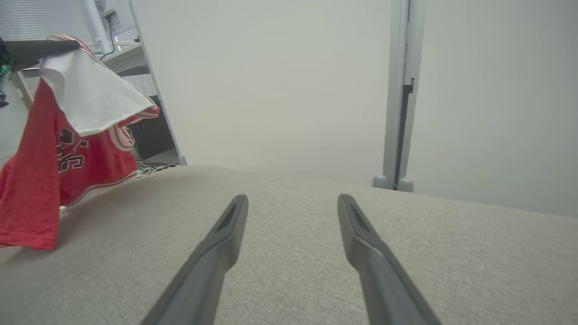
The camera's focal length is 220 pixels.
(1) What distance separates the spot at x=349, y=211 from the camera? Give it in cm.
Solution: 9.2
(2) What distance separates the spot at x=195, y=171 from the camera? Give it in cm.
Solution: 52.6
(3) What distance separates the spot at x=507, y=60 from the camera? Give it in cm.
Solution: 42.7
